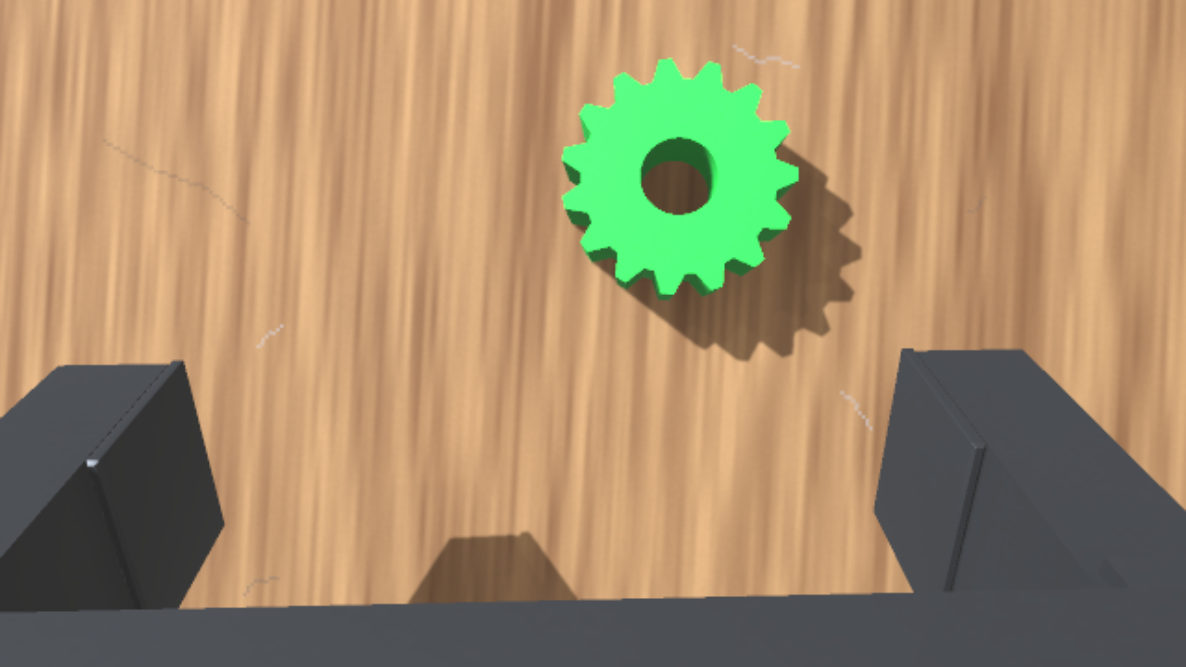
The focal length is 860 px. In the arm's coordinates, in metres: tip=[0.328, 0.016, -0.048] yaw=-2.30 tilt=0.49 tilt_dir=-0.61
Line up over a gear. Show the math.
Gear: pixel (697, 141)
Where the gripper would land: (569, 416)
Gap right in the image ~ 0.020 m
Gap up in the image ~ 0.041 m
Image right, in the arm's axes = (cos(yaw), sin(yaw)) = (cos(-2.30), sin(-2.30)) = (-0.666, -0.746)
Image up, in the arm's axes = (-sin(yaw), cos(yaw)) = (0.746, -0.666)
Move = gap right * image right + gap up * image up = 0.020 * (-0.666, -0.746) + 0.041 * (0.746, -0.666) = (0.017, -0.042) m
Goal = tip + move = (0.328, 0.016) + (0.017, -0.042) = (0.345, -0.026) m
Length of the move = sqrt(0.017**2 + (-0.042)**2) = 0.045 m
Lined up already (within 0.02 m)? 0.045 >= 0.02, so no
